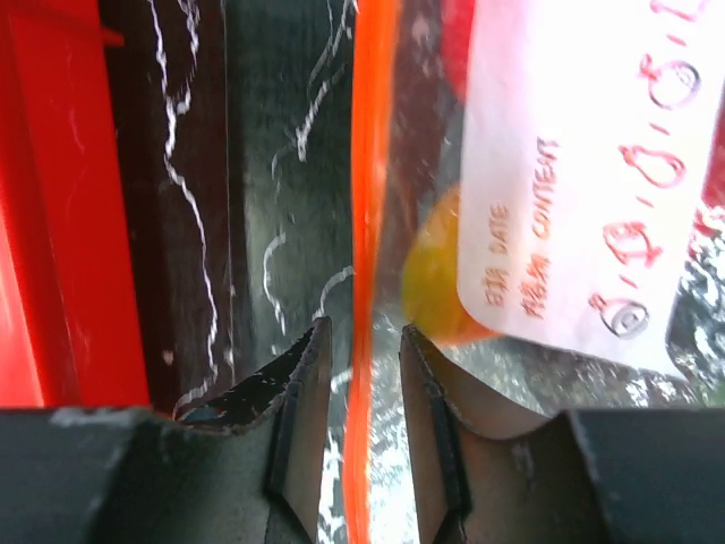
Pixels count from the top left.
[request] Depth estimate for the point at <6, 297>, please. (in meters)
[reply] 0.10 meters
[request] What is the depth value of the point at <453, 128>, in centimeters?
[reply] 16 centimeters
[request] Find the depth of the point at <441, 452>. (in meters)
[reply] 0.07 meters
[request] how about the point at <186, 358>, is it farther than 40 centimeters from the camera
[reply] no
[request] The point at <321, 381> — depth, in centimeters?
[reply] 12 centimeters
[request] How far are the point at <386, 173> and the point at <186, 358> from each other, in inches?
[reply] 5 inches
